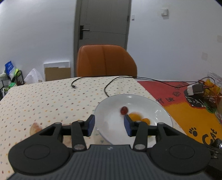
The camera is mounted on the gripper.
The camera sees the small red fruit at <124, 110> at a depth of 28.4cm.
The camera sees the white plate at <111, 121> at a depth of 26.4cm.
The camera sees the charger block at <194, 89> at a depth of 42.4cm.
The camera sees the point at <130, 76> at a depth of 57.1cm.
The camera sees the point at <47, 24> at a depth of 108.1cm.
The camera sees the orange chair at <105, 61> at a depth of 68.6cm.
